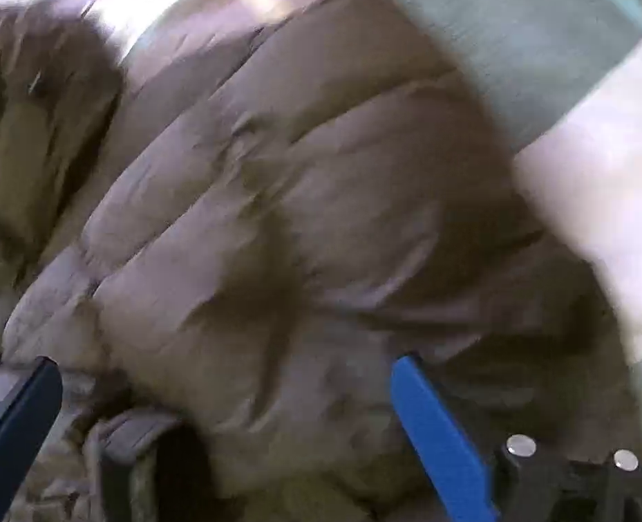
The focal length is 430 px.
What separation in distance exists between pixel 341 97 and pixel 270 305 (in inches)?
3.76

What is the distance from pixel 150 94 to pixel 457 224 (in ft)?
0.79

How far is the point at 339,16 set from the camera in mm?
189

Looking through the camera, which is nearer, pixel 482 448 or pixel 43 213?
pixel 482 448

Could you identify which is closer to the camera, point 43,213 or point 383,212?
point 383,212

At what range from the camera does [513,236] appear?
0.539 ft

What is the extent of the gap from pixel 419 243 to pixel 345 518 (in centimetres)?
14.9

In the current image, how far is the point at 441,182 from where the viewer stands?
16.5cm

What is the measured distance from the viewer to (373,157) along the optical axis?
0.17 meters

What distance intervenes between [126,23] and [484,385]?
418mm

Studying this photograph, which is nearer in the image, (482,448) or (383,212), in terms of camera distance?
(482,448)

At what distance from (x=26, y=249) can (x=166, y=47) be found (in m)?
0.21

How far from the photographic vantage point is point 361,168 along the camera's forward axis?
16.9cm

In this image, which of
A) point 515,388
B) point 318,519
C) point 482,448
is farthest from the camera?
point 318,519

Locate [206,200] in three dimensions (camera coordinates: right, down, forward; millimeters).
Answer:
(-54, -28, 194)

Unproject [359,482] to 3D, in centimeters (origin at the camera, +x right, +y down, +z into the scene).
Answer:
(2.4, 11.1, 19.5)

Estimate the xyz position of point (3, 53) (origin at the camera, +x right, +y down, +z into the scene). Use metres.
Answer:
(-0.244, -0.168, 0.238)

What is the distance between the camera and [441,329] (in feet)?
0.52

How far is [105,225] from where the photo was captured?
224mm

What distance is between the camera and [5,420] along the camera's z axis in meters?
0.07

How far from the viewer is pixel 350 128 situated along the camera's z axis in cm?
17.3

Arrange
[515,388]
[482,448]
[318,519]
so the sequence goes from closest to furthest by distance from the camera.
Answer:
[482,448]
[515,388]
[318,519]

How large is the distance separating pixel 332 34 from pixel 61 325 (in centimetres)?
22.2
